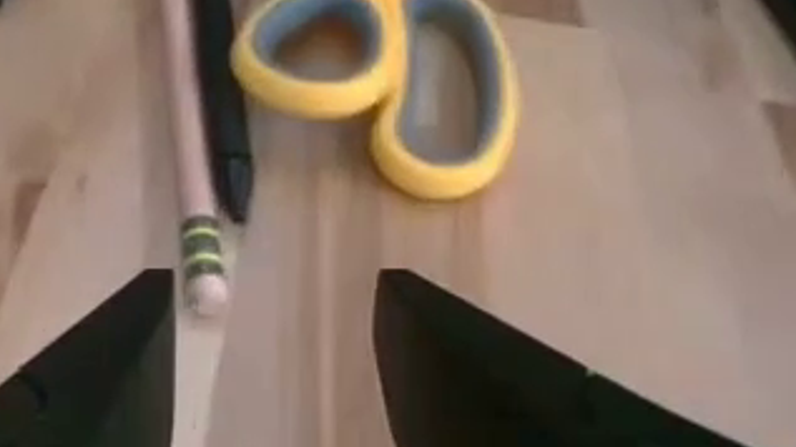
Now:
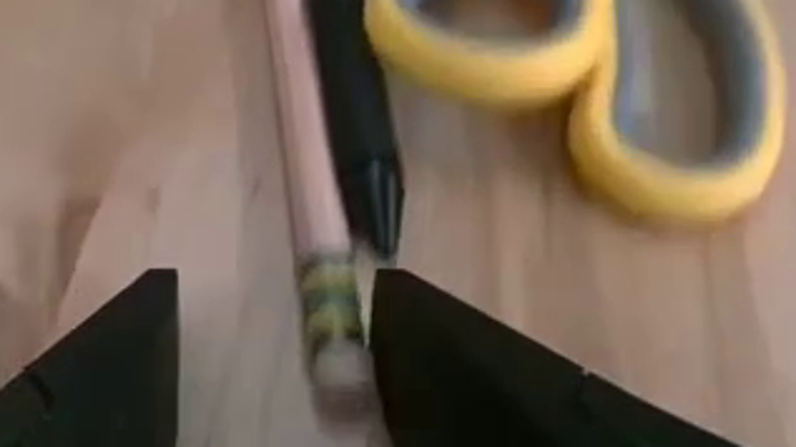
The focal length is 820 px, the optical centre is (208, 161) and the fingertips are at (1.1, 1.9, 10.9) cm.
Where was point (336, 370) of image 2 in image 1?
[201, 288]
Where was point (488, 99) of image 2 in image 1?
[311, 117]
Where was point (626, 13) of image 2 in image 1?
[417, 56]
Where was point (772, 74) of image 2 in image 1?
[508, 99]
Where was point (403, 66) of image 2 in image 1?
[255, 94]
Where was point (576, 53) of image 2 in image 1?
[374, 87]
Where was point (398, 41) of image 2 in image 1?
[252, 77]
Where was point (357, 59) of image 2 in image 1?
[227, 84]
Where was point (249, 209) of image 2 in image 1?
[148, 188]
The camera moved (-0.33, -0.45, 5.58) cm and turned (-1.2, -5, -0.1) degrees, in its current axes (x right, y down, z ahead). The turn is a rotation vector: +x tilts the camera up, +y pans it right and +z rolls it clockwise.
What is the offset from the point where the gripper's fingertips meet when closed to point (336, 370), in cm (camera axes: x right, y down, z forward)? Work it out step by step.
In image 1: (201, 288)
Lens distortion: small
With the camera's turn undone = (201, 288) rotated by (1.2, 5, 0.1) degrees = (272, 271)
Shift in y = 271 - 370 = -99 px
Pixels from centre = 271 - 161 = 110 px
Depth = (focal length * move down - pixels from centre * move ahead) / shift = (820 * (-0.45) - 110 * 5.58) / (-99) = (-369 - 613.8) / (-99) = -982.8 / (-99) = 9.9 cm
Right of the camera = (x - centre x) * depth / focal length = (336 - 208) * 9.9 / 820 = 1.5 cm
Down from the camera = (y - centre y) * depth / focal length = (370 - 161) * 9.9 / 820 = 2.5 cm
Offset = (right, down, depth) - fingertips = (1.5, 2.5, 9.9) - (1.1, 1.9, 10.9) = (0.4, 0.6, -1.0) cm
Between the fingers? yes
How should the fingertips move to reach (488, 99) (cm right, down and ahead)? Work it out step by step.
In image 1: (311, 117)
Lens distortion: small
With the camera's turn undone = (311, 117) rotated by (1.2, 5, 0.1) degrees = (385, 99)
Shift in x = 385 - 488 = -103 px
Pixels from centre = 385 - 208 = 177 px
Depth = (focal length * move right - pixels from centre * move ahead) / shift = (820 * (-0.33) - 177 * 5.58) / (-103) = (-270.6 - 987.66) / (-103) = -1258.26 / (-103) = 12.2 cm
Right of the camera = (x - centre x) * depth / focal length = (488 - 208) * 12.2 / 820 = 4.2 cm
Down from the camera = (y - centre y) * depth / focal length = (99 - 161) * 12.2 / 820 = -0.9 cm
Offset = (right, down, depth) - fingertips = (4.2, -0.9, 12.2) - (1.1, 1.9, 10.9) = (3.1, -2.8, 1.3) cm
Between the fingers? no
